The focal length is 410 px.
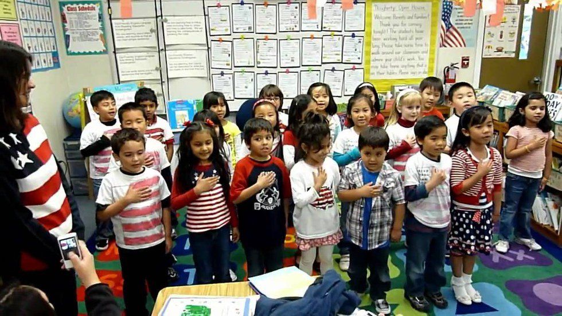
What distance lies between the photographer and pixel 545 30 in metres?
4.64

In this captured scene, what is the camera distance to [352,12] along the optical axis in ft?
13.5

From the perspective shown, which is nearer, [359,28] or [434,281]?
[434,281]

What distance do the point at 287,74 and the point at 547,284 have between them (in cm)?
282

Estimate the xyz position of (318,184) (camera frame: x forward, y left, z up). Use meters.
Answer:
(1.97, -0.18, -0.13)

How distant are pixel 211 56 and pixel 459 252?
9.62 ft

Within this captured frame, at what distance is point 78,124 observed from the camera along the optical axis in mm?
3998

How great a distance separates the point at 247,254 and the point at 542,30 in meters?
4.41

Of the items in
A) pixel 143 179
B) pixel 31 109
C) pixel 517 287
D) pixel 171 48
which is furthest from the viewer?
pixel 171 48

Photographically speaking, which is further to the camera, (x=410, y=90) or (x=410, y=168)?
(x=410, y=90)

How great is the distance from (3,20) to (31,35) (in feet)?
1.28

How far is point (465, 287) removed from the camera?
2318 millimetres

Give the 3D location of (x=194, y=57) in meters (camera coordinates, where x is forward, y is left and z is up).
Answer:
(4.09, 0.86, 1.00)

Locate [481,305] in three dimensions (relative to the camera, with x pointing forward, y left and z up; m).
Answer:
(2.26, -1.10, -0.81)

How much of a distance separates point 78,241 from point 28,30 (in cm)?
296

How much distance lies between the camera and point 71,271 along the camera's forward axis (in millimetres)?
1396

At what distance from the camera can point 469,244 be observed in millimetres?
2156

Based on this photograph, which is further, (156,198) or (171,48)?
(171,48)

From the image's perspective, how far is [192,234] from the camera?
2.05 m

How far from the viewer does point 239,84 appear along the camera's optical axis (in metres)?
4.21

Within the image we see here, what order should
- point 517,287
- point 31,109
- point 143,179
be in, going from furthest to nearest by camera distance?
1. point 31,109
2. point 517,287
3. point 143,179

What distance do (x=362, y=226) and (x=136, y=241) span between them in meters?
1.10

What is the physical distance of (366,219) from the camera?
2.06 m
